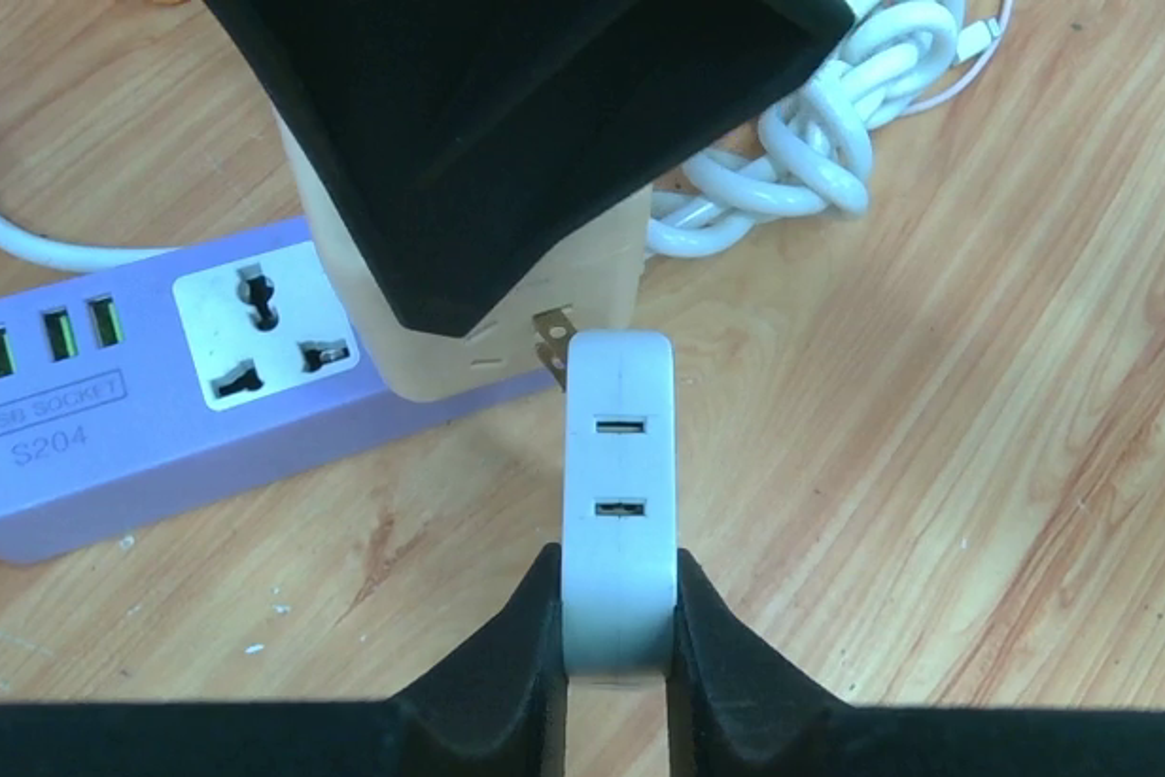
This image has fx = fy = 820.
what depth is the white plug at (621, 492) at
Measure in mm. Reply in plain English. The white plug at (621, 492) appears at a camera distance of 117 mm.
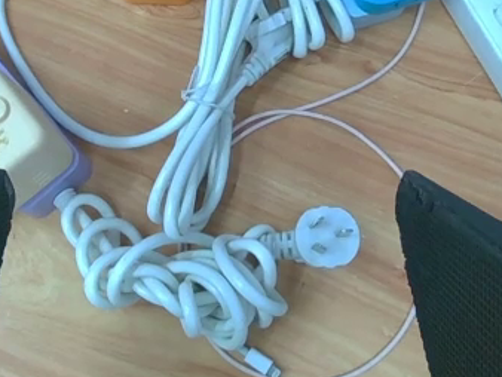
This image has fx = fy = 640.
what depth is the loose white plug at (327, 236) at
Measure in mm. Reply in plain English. The loose white plug at (327, 236) appears at a camera distance of 342 mm.
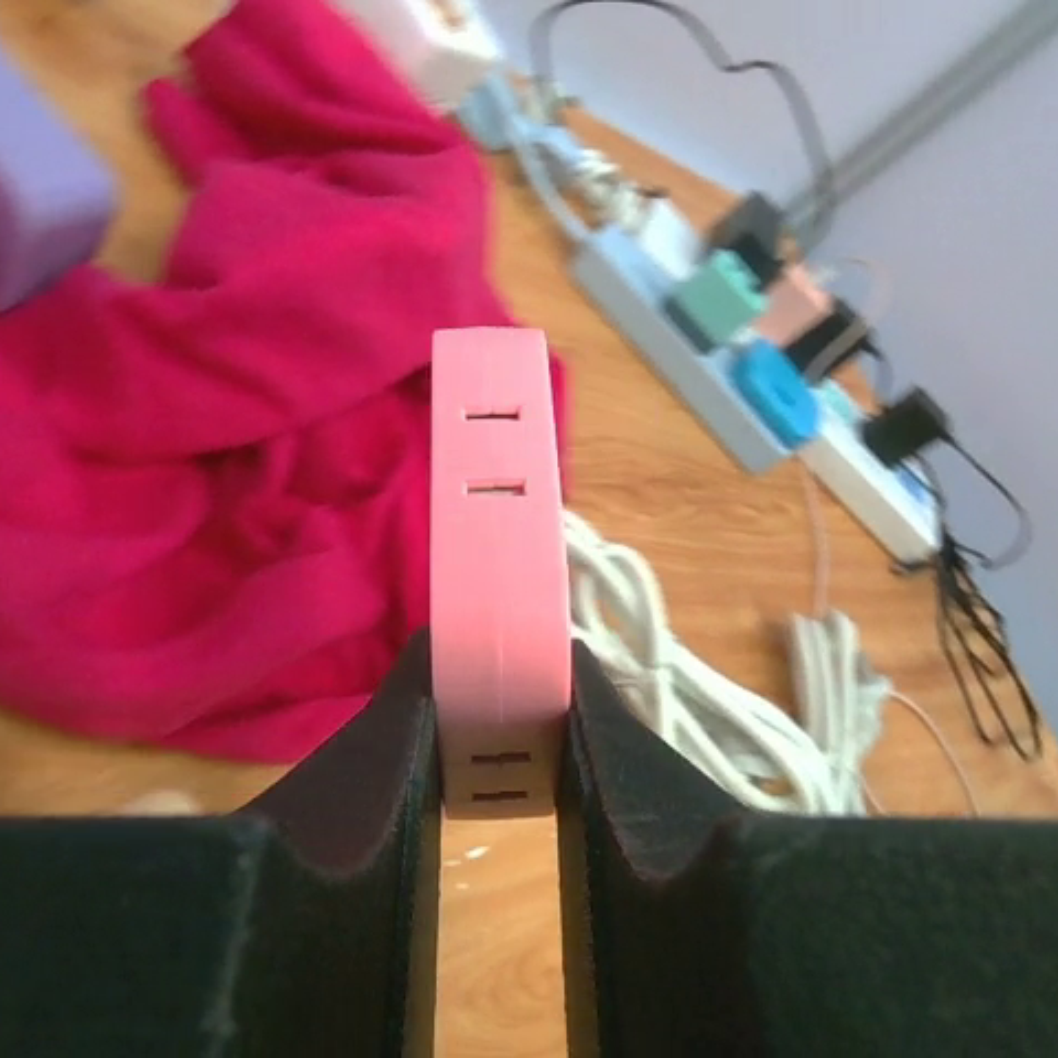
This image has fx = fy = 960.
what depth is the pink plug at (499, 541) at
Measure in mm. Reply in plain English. The pink plug at (499, 541) appears at a camera distance of 112 mm.
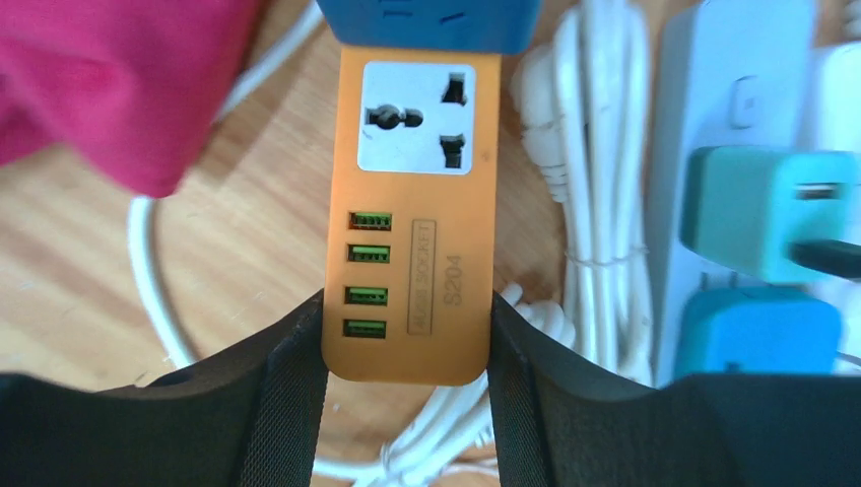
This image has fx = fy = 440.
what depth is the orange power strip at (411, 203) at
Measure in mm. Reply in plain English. The orange power strip at (411, 203) appears at a camera distance of 122 mm.
